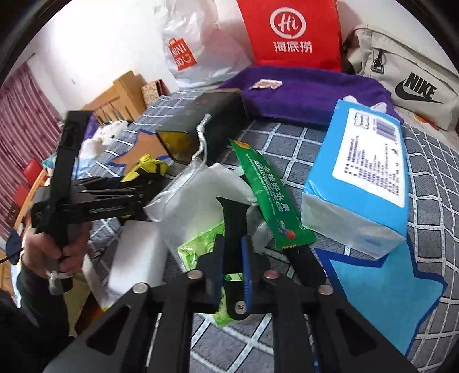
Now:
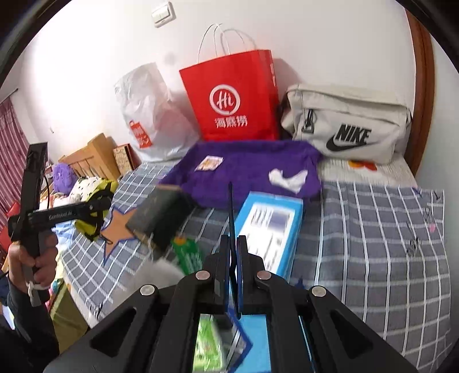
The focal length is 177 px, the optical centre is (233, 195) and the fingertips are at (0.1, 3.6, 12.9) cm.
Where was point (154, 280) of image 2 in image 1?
[198, 197]
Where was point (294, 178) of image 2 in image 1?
[373, 107]
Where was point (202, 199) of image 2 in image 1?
[267, 108]
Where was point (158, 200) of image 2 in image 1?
[209, 101]
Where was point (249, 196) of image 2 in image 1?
[340, 103]
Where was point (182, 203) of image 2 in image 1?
[240, 110]
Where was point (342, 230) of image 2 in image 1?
[430, 171]
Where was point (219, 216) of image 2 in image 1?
[289, 130]
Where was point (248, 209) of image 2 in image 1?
[345, 111]
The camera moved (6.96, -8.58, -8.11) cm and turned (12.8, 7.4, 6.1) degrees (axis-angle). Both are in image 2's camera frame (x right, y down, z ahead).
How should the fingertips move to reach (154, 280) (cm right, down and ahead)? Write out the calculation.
In image 1: (198, 197)
Lens distortion: too large to triangulate
Depth ~ 21.1 cm
Right of the camera ~ -11.2 cm
Down from the camera ~ 12.0 cm
From the fingertips = (right, down, depth) - fingertips = (-11.2, 12.0, 21.1) - (0.1, 3.6, 12.9) = (-11.3, 8.4, 8.2) cm
Between the fingers? no
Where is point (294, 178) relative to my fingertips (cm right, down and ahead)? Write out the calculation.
In image 1: (373, 107)
Lens distortion: too large to triangulate
Depth ~ 34.1 cm
Right of the camera ~ 12.4 cm
Down from the camera ~ -3.5 cm
From the fingertips = (right, down, depth) - fingertips = (12.4, -3.5, 34.1) - (0.1, 3.6, 12.9) = (12.3, -7.1, 21.2) cm
Between the fingers? no
